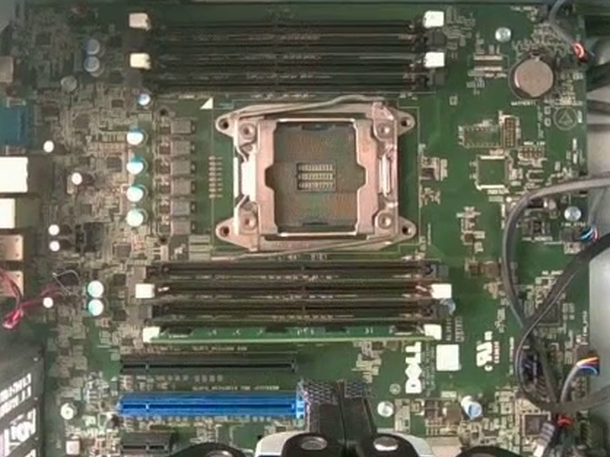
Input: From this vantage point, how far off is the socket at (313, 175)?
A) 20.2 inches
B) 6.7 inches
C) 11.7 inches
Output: C
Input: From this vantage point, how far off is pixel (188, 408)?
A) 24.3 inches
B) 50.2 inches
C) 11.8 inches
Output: C
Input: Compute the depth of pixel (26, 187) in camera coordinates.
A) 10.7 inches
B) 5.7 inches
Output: A
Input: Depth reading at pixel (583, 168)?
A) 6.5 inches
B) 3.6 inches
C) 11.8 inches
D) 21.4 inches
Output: C
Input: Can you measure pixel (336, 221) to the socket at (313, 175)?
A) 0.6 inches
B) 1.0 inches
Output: B
